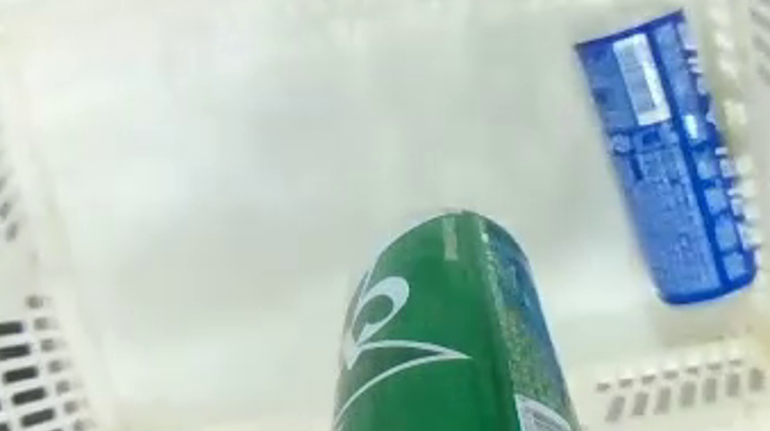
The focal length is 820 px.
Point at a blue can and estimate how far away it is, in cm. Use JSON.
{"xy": [641, 71], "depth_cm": 34.8}
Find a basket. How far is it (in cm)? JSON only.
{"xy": [67, 178], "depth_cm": 38.8}
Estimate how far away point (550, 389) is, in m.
0.146
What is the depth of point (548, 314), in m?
0.412
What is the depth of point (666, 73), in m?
0.347
